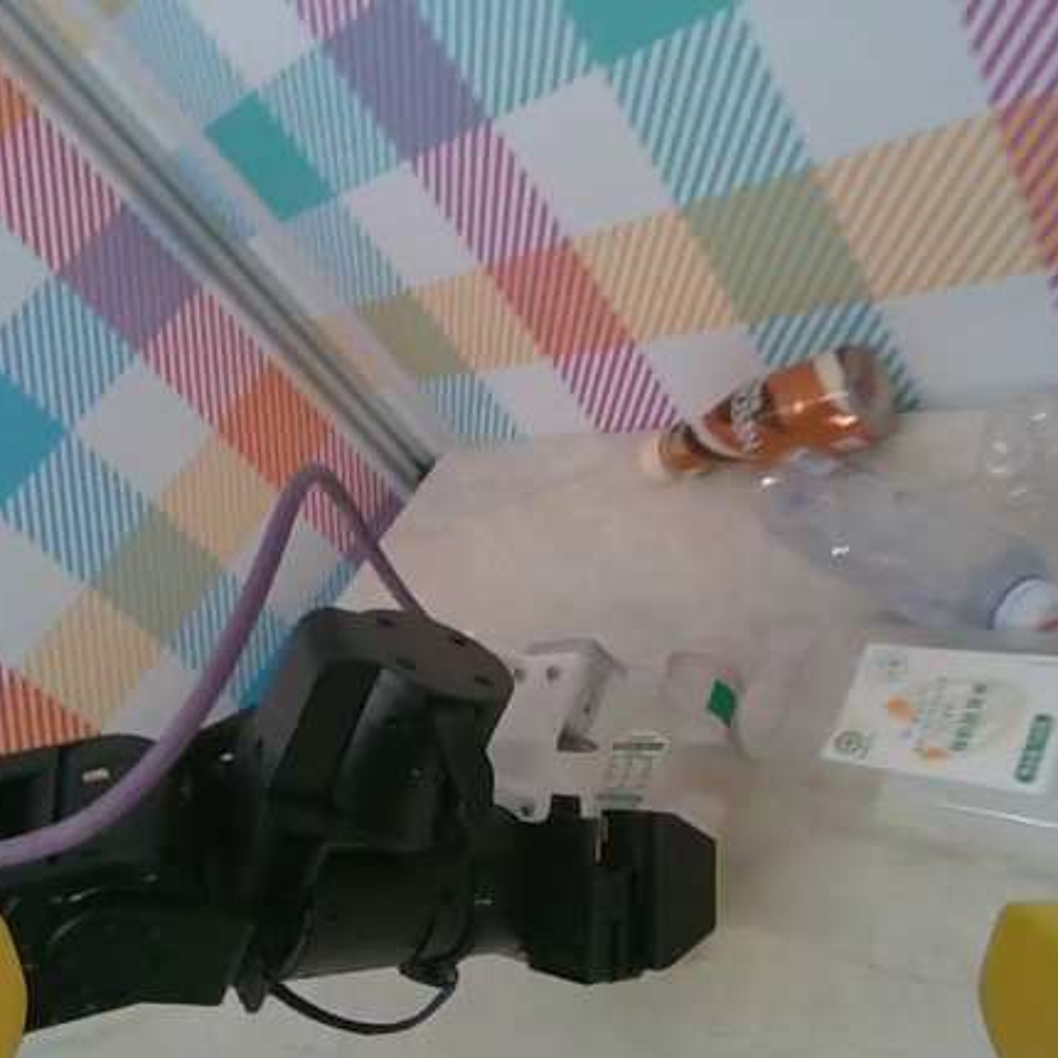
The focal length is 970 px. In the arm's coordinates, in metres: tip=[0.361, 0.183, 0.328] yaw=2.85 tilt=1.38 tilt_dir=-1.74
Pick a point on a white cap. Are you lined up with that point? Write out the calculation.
White cap: pixel (1039, 604)
Spot straight below the gripper: below the picture
Error right in the picture ~ 0.094 m
Error up in the picture ~ 0.255 m
Picture right, in the arm's axes = (cos(yaw), sin(yaw)) = (cos(2.85), sin(2.85)) = (-0.958, 0.287)
Picture up, in the arm's axes = (-sin(yaw), cos(yaw)) = (-0.287, -0.958)
Move = error right * picture right + error up * picture up = 0.094 * (-0.958, 0.287) + 0.255 * (-0.287, -0.958) = (-0.163, -0.217) m
Goal = tip + move = (0.361, 0.183) + (-0.163, -0.217) = (0.198, -0.034) m
Length of the move = sqrt((-0.163)**2 + (-0.217)**2) = 0.271 m
Lined up (within 0.02 m)? 0.271 >= 0.02, so no
